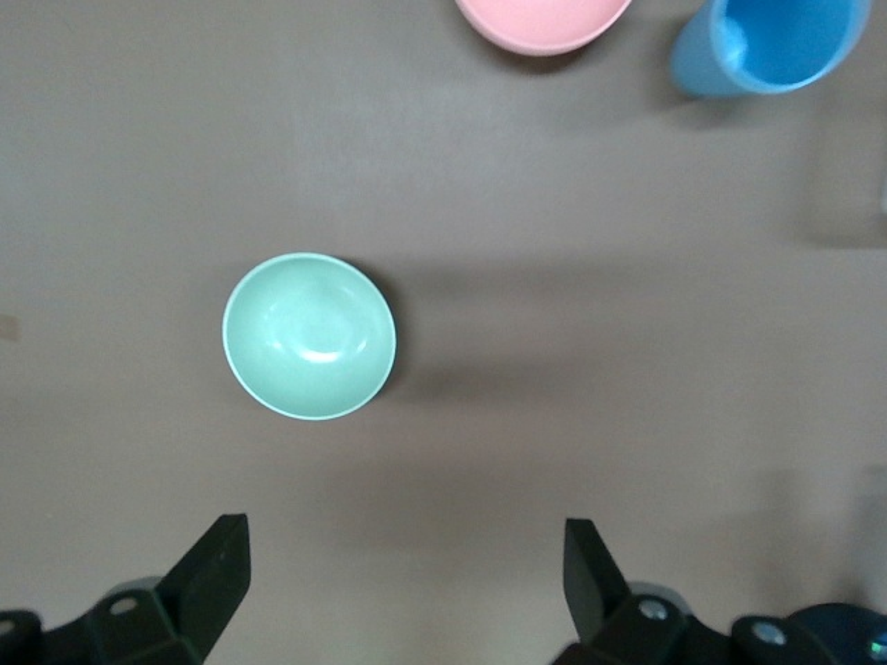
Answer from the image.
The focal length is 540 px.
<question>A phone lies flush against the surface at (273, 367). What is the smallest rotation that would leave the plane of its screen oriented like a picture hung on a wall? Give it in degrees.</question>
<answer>41°.</answer>
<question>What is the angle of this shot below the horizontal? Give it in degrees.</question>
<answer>75°.</answer>
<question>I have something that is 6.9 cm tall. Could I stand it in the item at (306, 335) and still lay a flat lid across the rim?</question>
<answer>Nope.</answer>
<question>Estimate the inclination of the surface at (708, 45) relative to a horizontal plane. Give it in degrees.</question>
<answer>86°.</answer>
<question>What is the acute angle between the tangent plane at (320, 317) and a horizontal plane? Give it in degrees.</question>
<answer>5°.</answer>
